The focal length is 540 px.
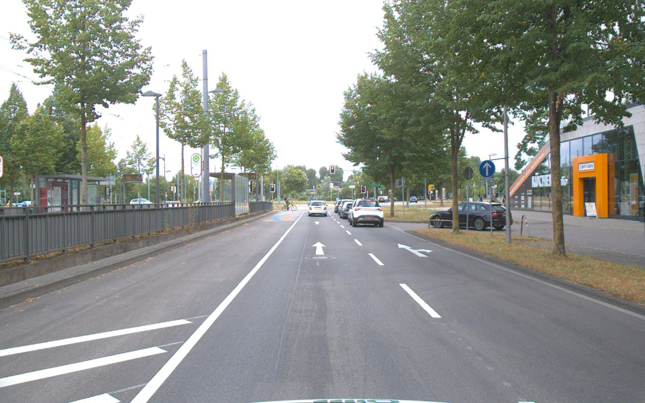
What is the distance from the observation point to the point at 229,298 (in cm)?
845

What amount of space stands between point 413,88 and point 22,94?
149ft

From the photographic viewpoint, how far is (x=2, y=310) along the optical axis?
7.47 meters

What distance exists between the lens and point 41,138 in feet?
108

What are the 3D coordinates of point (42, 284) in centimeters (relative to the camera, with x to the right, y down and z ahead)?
(-467, 135, 886)

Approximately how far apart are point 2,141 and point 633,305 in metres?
50.1

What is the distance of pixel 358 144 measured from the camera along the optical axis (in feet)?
144

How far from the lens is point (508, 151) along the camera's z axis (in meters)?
18.9

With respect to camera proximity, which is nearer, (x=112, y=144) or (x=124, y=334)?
(x=124, y=334)

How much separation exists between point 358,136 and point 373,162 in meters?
9.67

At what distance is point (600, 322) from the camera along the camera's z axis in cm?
698

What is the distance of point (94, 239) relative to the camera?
12455mm

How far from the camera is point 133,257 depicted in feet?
43.6

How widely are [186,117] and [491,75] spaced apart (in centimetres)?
1370

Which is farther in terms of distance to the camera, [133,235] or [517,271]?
[133,235]

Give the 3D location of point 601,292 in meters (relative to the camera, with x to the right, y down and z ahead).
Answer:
(4.50, 1.47, 8.90)

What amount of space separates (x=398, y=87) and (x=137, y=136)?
36500mm

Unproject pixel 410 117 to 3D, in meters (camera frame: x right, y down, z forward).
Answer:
(3.42, -3.22, 22.55)

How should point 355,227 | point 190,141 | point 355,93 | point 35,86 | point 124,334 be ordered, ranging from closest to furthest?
point 124,334 < point 35,86 < point 190,141 < point 355,227 < point 355,93

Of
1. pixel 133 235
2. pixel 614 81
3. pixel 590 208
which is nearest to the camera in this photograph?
pixel 614 81

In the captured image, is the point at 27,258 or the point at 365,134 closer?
the point at 27,258

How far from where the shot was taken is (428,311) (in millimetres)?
7580

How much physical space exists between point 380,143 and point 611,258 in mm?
28340
